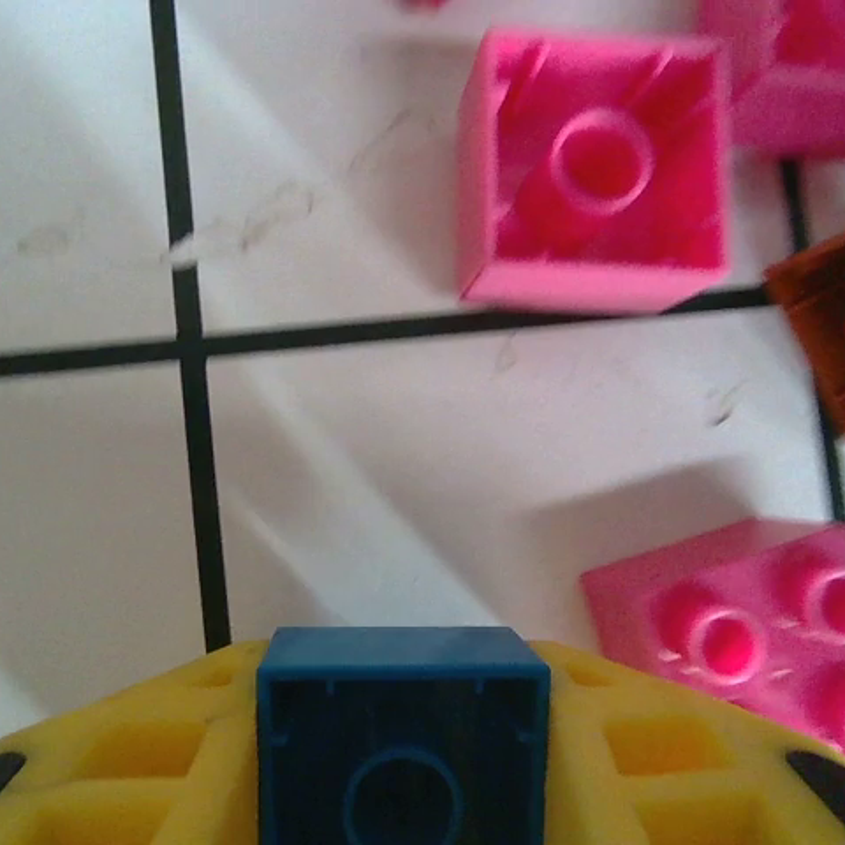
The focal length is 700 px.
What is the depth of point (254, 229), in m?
0.108
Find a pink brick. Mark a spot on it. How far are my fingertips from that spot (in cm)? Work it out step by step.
Where the fingertips would meet: at (389, 680), depth ≈ 9.4 cm
Pink brick: at (590, 192), depth ≈ 9.2 cm
Ahead = object depth − fingertip depth = 9.2 − 9.4 = -0.2 cm
Right of the fingertips ≈ 2.7 cm
Down from the fingertips ≈ -6.5 cm
Straight-line distance = √(ahead² + right² + down²) = √((-0.2)² + 2.7² + (-6.5)²) = 7.0 cm
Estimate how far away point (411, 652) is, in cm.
9.0
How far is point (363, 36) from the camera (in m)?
0.111
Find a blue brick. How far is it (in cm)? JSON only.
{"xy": [404, 734], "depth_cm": 8.6}
